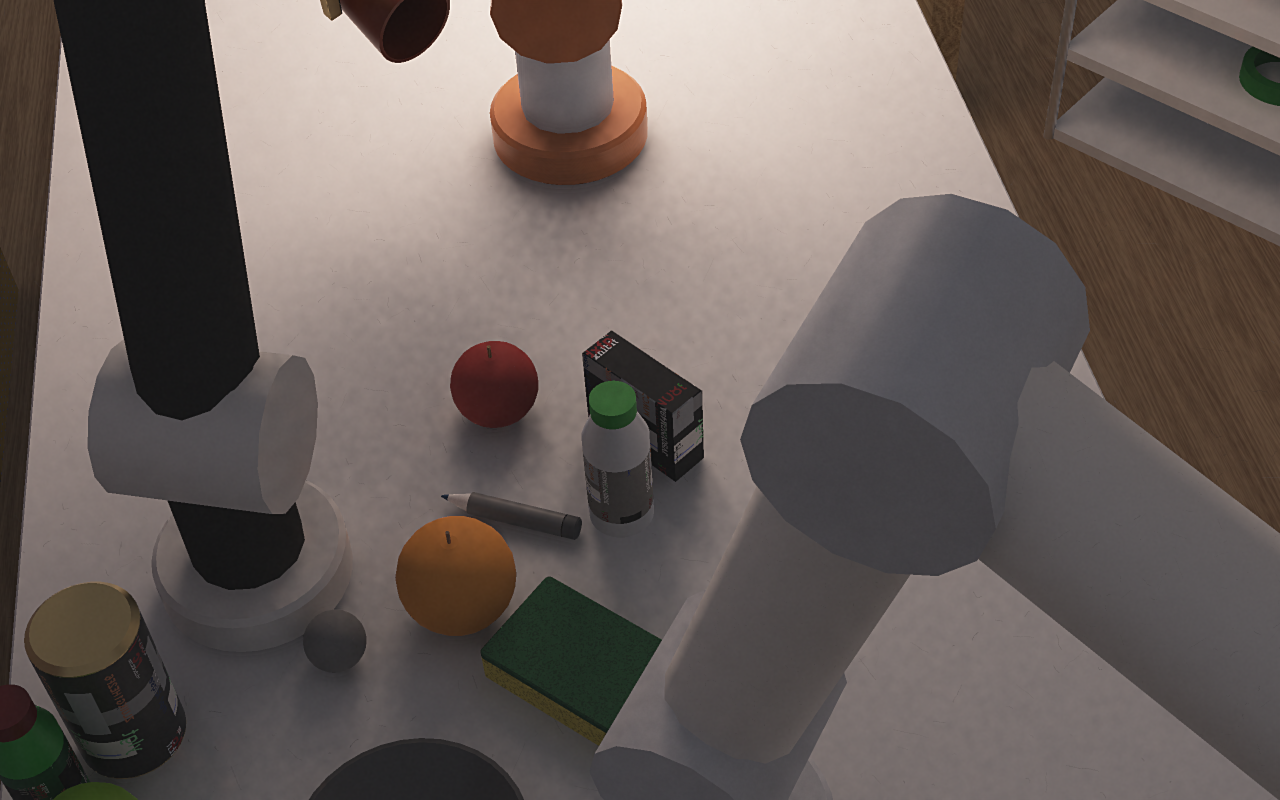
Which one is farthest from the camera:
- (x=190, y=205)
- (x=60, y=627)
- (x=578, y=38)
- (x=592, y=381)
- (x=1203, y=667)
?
(x=578, y=38)

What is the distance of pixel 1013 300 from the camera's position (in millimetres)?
643

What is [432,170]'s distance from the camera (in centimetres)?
144.7

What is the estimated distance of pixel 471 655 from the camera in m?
1.129

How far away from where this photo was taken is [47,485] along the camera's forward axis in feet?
4.065

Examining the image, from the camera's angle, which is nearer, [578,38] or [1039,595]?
[1039,595]

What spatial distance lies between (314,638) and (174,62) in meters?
0.382

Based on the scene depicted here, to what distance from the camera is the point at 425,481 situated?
122.7 centimetres

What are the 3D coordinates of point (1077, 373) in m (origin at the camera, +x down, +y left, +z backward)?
(-0.019, -0.315, -1.267)

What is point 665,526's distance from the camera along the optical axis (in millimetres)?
1191

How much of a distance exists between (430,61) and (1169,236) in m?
1.095

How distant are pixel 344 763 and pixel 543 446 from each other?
28.7cm

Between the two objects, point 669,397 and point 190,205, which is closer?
point 190,205

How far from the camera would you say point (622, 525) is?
1.177m

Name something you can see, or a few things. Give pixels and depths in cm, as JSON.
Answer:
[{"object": "box", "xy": [655, 401], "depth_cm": 117.1}, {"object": "sponge", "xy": [569, 658], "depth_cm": 109.0}]

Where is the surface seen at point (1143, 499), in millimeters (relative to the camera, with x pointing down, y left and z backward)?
(35, -178, -620)

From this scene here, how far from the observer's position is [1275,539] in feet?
2.060

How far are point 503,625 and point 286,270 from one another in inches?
16.07
